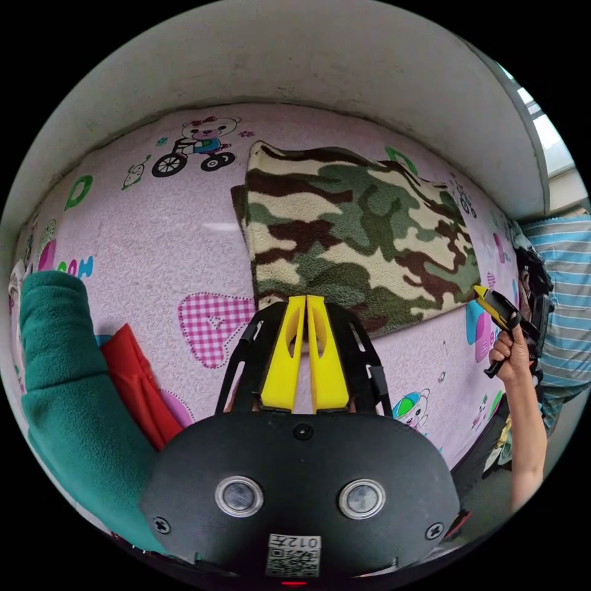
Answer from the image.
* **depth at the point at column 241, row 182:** 0.22 meters
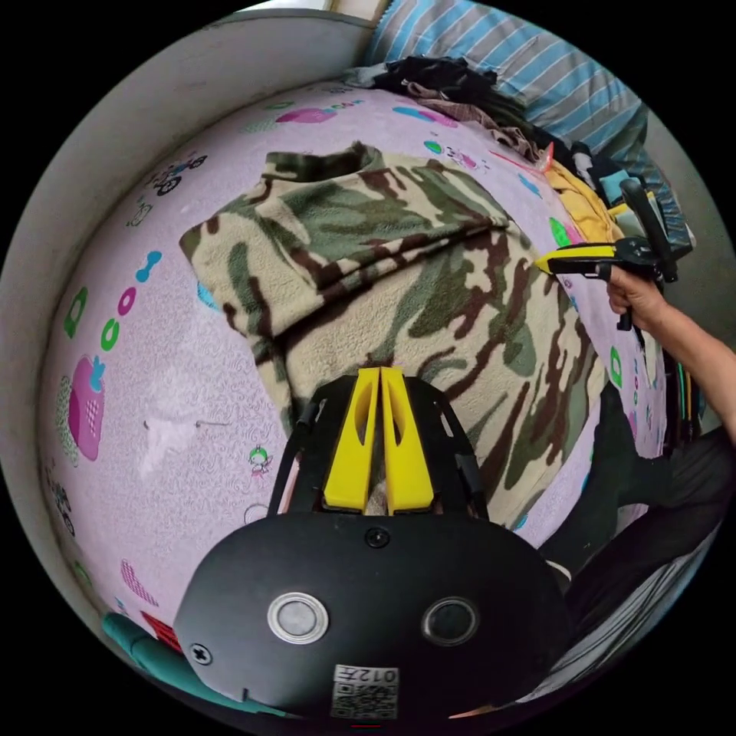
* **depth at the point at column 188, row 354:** 0.18 meters
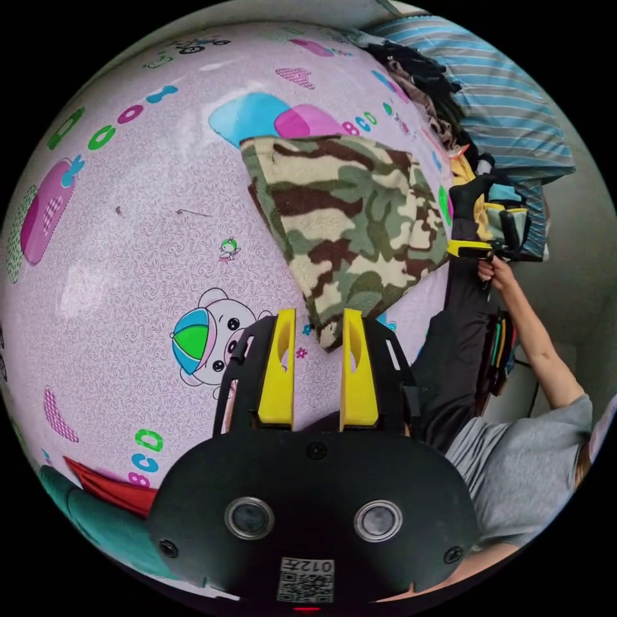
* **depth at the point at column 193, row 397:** 0.18 meters
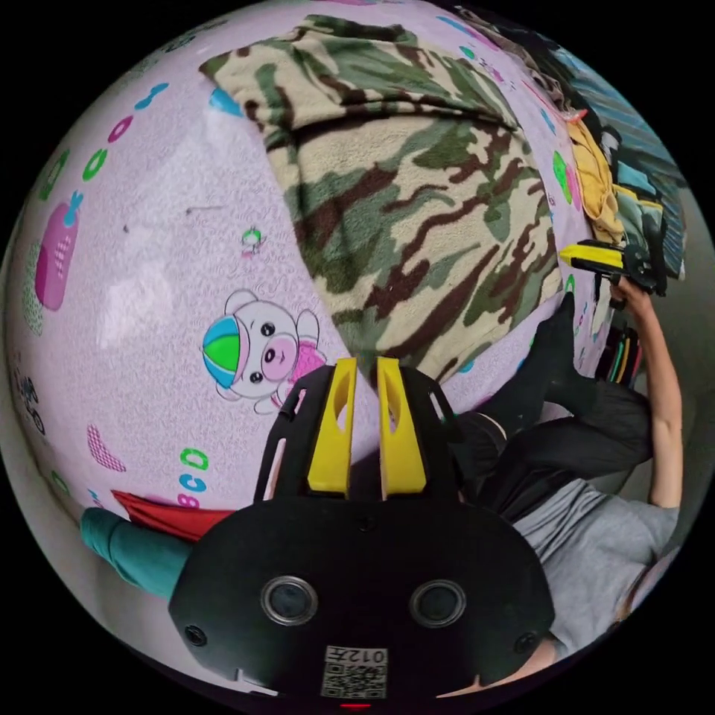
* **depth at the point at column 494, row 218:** 0.22 meters
